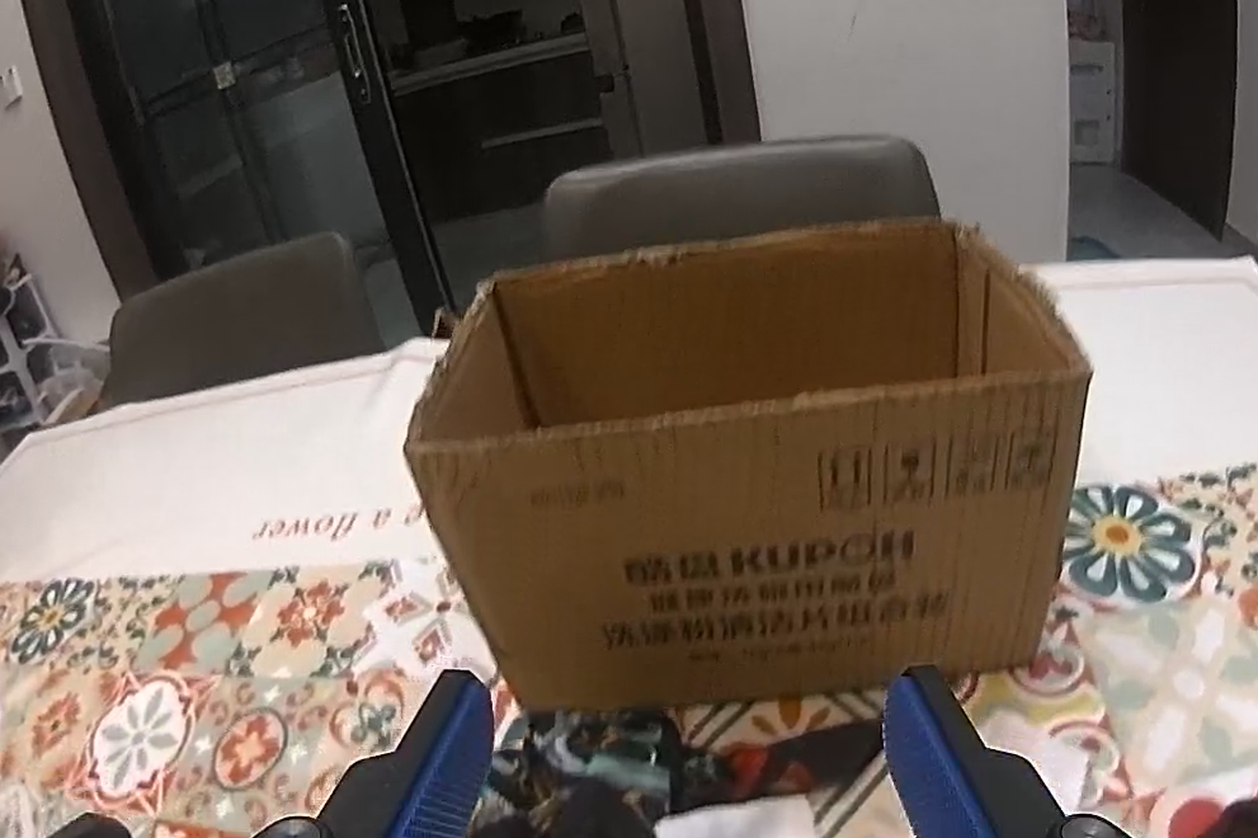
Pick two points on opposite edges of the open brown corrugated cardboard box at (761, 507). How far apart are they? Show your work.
True size ≈ 20.9 cm
Edge pixels: (721, 241), (791, 700)
Size in the image = √((791 - 721)² + (700 - 241)²) = 464 px
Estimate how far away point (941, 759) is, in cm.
9.4
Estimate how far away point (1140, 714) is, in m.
0.284
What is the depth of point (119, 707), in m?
0.370
